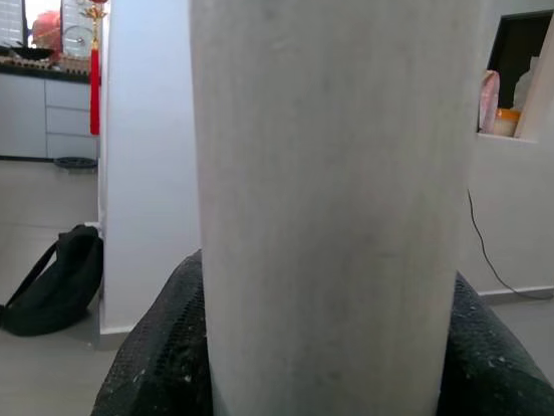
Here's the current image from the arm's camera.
**Distance of the spot at pixel (411, 66) from the lens? No need to be exact.**
It's 0.05 m away.

**Is the spot at pixel (260, 214) out past 0.033 m from the camera? True or false?**
True

**So how far away from us is the spot at pixel (363, 96) in this picture? No need to be exact.**
It's 0.05 m away.

**What is the distance between the camera and the spot at pixel (357, 79)? No need to be exact.**
The depth is 0.05 m.

**What depth does the camera see the spot at pixel (113, 39) at? No need to be exact.**
I'd say 0.93 m.

**What distance is the spot at pixel (298, 56) from the camera at? No need to be exact.**
Somewhere near 0.05 m.

**I want to know how far the spot at pixel (411, 66) is from the spot at pixel (113, 39). No need to be exact.**
About 1.03 m, straight-line.

**Distance between the spot at pixel (298, 56) and the spot at pixel (363, 96) please
No need to be exact.**
They're about 0.01 m apart.

